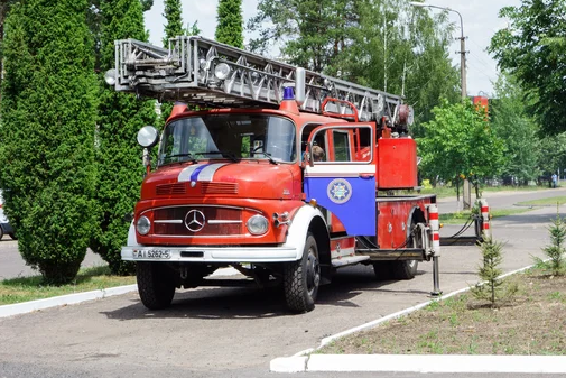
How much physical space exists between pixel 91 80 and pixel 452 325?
7484 millimetres

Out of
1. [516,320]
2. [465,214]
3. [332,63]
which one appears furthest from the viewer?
[332,63]

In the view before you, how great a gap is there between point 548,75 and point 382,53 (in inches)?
1095

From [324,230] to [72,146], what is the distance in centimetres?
436

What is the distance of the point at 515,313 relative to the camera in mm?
9570

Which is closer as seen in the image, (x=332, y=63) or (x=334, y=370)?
(x=334, y=370)

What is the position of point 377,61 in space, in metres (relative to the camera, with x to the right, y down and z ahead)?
(6.42, -8.71, 58.34)

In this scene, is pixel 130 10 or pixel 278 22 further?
pixel 278 22

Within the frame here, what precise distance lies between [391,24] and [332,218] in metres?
49.1

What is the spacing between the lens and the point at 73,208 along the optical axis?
12.9 metres

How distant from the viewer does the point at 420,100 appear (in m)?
59.1

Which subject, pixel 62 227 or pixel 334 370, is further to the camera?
pixel 62 227

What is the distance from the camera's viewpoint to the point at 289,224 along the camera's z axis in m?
10.3

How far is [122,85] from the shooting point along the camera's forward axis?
407 inches

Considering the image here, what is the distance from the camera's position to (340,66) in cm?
6041

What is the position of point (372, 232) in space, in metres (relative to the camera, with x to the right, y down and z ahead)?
(1.21, 0.59, 11.59)

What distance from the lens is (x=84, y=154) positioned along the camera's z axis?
13.2 meters

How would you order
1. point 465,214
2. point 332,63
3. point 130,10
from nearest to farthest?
point 130,10, point 465,214, point 332,63

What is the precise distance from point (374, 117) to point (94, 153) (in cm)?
512

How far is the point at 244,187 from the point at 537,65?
23774 mm

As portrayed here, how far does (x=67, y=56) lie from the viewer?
13062 mm

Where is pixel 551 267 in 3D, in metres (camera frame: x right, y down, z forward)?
(4.20, 1.23, 13.38)

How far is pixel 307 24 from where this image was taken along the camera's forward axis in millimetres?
62237
